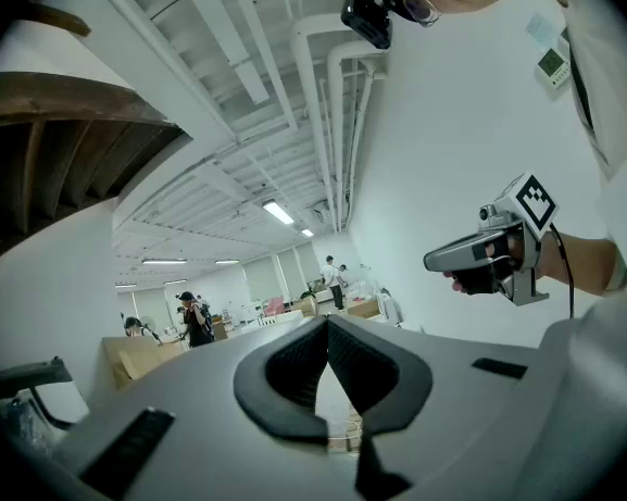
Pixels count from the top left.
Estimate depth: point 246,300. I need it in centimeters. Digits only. 510.5
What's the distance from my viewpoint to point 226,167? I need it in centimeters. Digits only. 161.6
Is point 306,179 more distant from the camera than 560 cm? No
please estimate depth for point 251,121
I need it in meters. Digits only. 1.049
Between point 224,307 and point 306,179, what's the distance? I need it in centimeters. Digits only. 493.1
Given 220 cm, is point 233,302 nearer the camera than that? No
